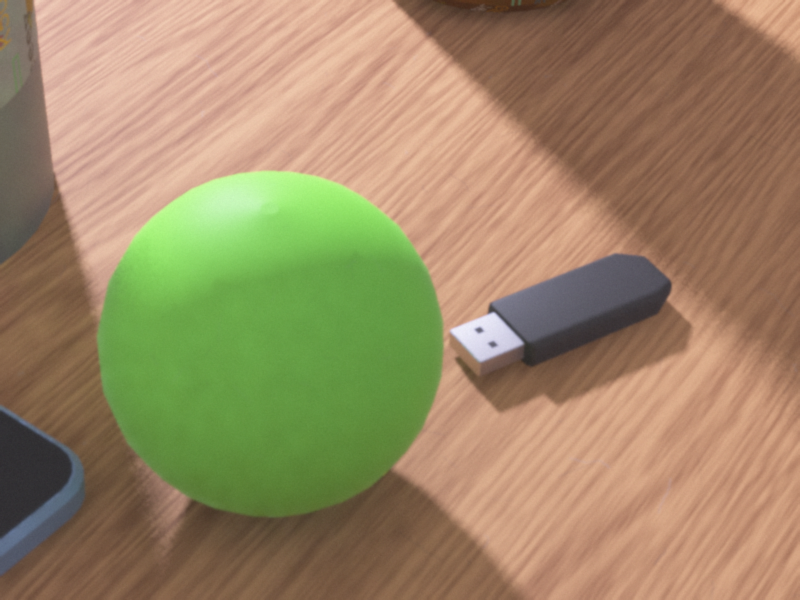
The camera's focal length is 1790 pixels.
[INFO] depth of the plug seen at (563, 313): 39.6cm
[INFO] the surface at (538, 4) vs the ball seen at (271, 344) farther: the surface at (538, 4)
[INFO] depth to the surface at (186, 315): 31.6cm
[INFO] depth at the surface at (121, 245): 41.9cm
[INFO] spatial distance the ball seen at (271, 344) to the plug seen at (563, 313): 10.1cm
